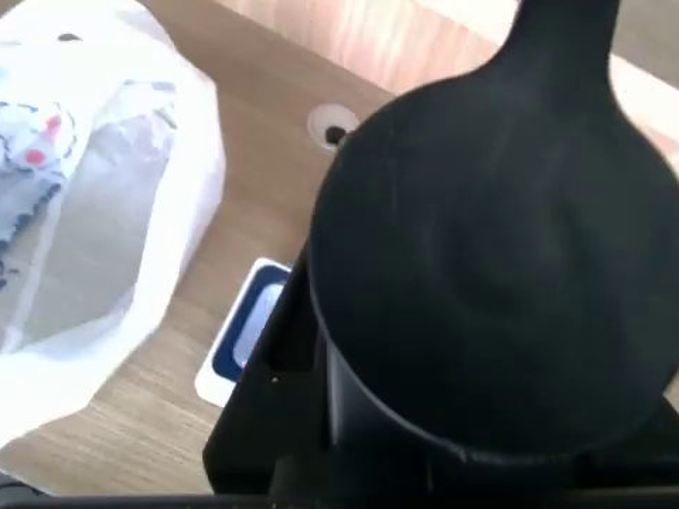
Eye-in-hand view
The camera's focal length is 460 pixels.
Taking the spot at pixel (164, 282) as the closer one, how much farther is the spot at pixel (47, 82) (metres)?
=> approximately 0.092 m
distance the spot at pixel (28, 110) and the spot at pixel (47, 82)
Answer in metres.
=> approximately 0.034 m
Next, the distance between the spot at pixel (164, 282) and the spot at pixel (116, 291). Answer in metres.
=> approximately 0.105 m
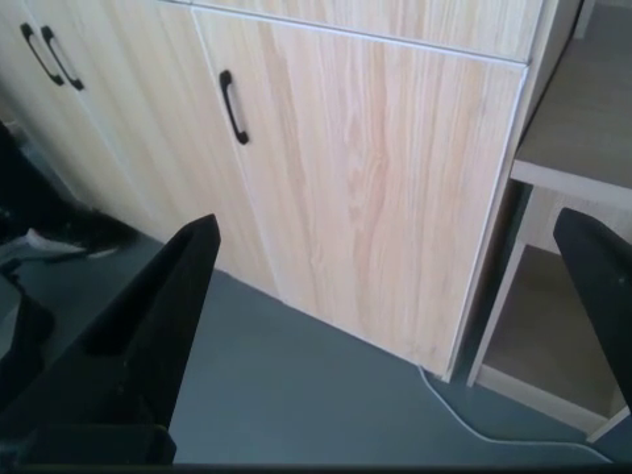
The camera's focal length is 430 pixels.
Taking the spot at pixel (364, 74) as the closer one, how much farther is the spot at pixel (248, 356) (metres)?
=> approximately 0.647 m
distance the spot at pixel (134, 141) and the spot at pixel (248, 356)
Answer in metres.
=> approximately 0.611 m
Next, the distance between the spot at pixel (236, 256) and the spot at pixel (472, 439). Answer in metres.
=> approximately 0.730 m
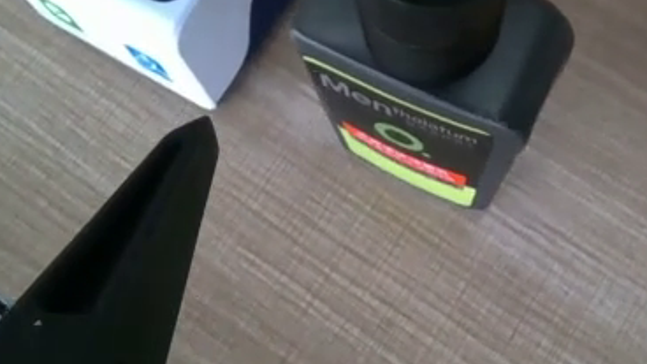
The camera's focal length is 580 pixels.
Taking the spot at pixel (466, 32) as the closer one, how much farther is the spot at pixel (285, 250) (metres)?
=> approximately 0.125 m
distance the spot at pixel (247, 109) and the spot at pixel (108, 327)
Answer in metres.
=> approximately 0.175 m
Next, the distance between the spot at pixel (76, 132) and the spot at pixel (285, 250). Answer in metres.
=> approximately 0.104 m
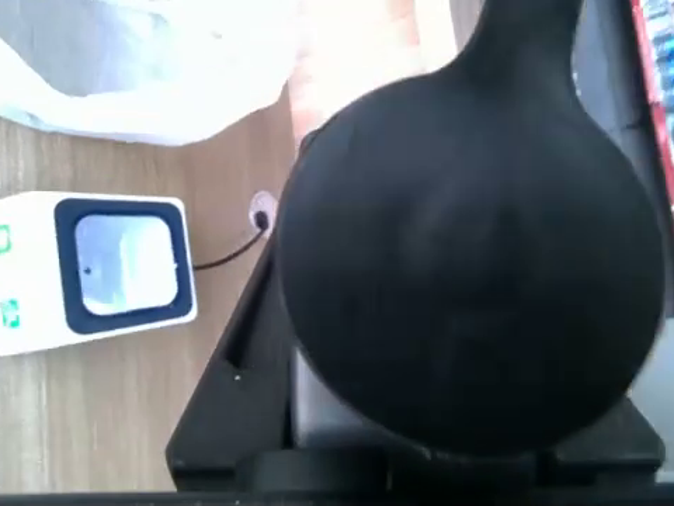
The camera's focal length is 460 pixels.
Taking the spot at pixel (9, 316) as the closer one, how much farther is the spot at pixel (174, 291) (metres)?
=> approximately 0.059 m
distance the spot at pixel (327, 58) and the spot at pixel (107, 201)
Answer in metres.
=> approximately 0.415 m
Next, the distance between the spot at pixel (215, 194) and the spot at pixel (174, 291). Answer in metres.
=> approximately 0.175 m
